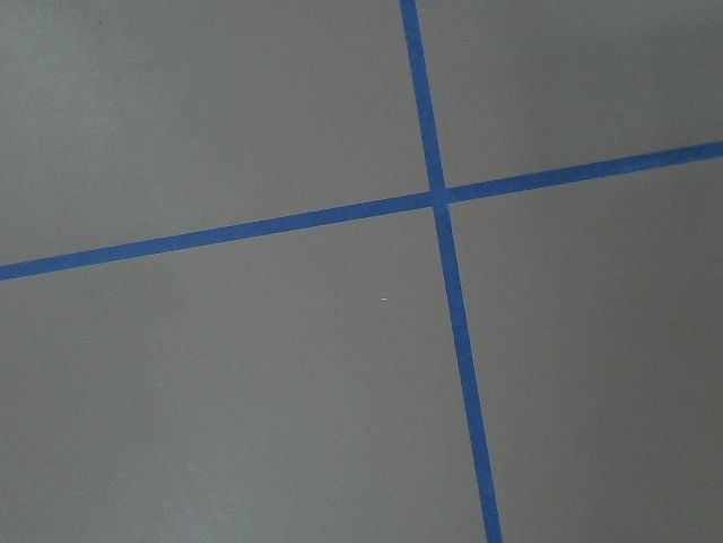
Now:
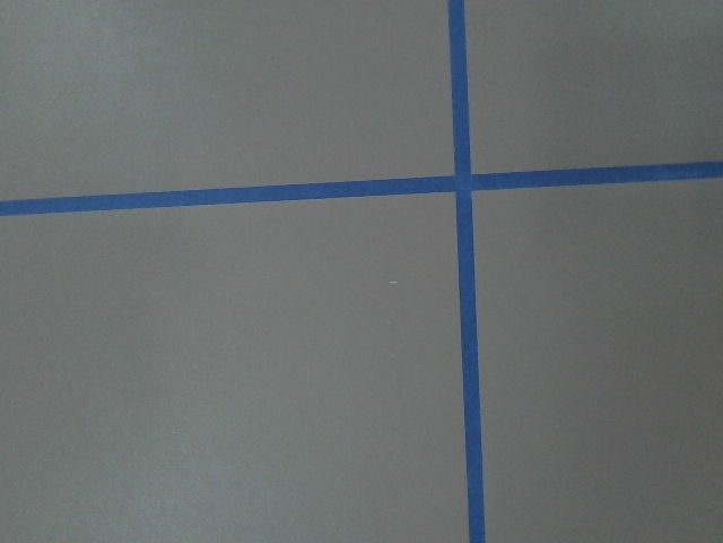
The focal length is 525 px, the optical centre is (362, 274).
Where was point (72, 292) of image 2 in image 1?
[80, 344]
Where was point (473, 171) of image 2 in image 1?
[447, 185]
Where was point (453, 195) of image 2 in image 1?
[431, 209]
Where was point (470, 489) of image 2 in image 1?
[481, 490]
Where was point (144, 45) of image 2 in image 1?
[123, 104]
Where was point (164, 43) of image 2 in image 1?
[142, 99]
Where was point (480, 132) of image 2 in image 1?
[449, 148]
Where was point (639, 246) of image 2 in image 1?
[613, 237]
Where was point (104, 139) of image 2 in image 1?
[95, 196]
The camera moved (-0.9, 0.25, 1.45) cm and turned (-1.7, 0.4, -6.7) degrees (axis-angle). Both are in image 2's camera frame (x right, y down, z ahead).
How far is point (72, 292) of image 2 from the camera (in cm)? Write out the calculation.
Same point in image 1: (80, 344)
Lens distortion: small
With the camera's turn undone = (80, 344) rotated by (1.7, -0.4, 6.7) degrees = (71, 295)
Parallax in y = 295 - 292 = 3 px, too small to triangulate
Depth ≈ 34.8 cm
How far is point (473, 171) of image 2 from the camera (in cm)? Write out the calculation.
Same point in image 1: (447, 185)
Lens distortion: small
With the camera's turn undone = (447, 185) rotated by (1.7, -0.4, 6.7) degrees = (454, 179)
Parallax in x = 454 - 473 = -19 px
Pixels from centre = 454 - 362 = 92 px
Depth = (focal length · move right - pixels from centre · move ahead) / parallax = (525 · (-0.9) - 92 · 1.45) / (-19) = (-472.5 - 133.4) / (-19) = -605.9 / (-19) = 31.9 cm
